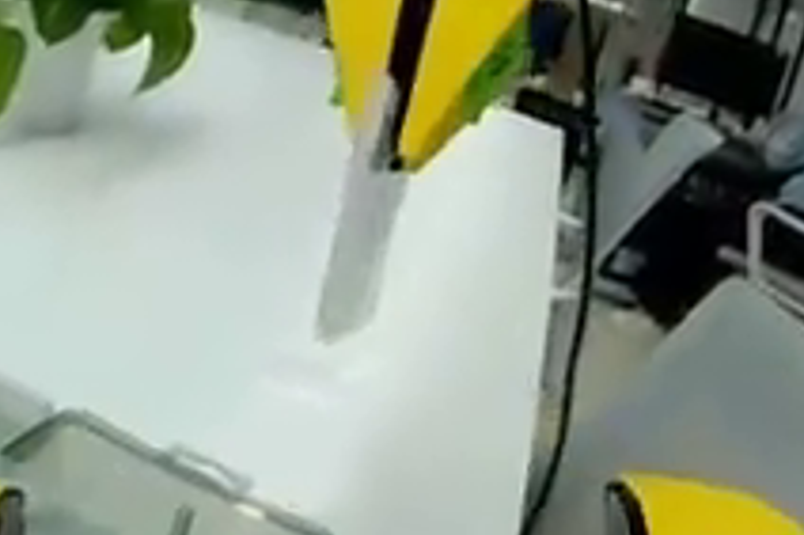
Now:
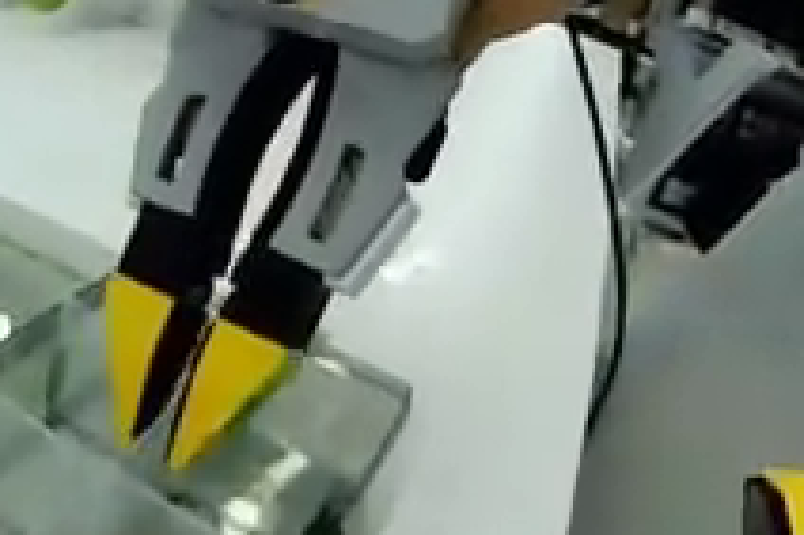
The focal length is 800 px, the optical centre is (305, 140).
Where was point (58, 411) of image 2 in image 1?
out of view
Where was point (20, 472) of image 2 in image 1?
out of view
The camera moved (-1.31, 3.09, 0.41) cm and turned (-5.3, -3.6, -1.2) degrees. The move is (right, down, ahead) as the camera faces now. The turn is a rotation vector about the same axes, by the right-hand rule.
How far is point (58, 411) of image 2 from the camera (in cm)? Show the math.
Match in image 1: out of view, so can't triangulate
Depth by eye: about 26.3 cm
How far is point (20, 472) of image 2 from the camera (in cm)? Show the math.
Match in image 1: out of view, so can't triangulate
Depth by eye: about 20.7 cm
